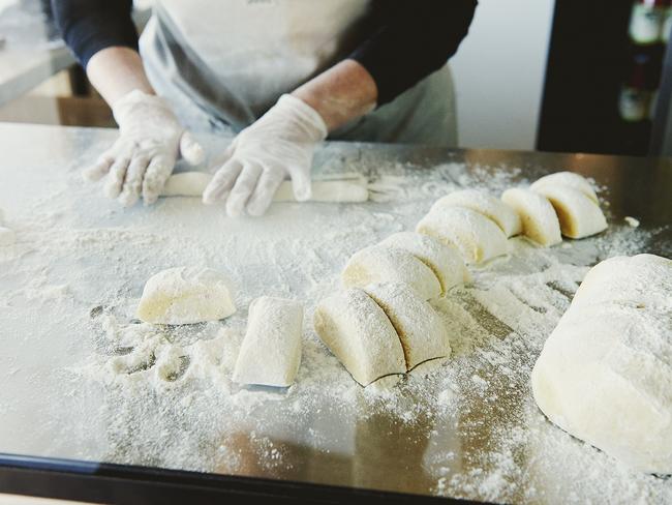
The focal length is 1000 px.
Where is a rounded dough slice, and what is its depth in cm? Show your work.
Location: (185, 297)
Edge pixels: (140, 300), (230, 293)
Apparent size = sqrt((230 - 140)**2 + (300 - 293)**2) = 90 px
Physical size ~ 9.4 cm
Distance = focal length * physical size / apparent size = 1000 * 9.4 / 90 = 104.4 cm
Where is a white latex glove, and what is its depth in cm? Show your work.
Location: (268, 158)
Edge pixels: (211, 203), (315, 111)
Apparent size = sqrt((315 - 211)**2 + (203 - 111)**2) = 139 px
Physical size ~ 18.1 cm
Distance = focal length * physical size / apparent size = 1000 * 18.1 / 139 = 130.2 cm
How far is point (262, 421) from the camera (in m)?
0.93
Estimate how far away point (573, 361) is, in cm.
91.8
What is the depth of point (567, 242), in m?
1.21
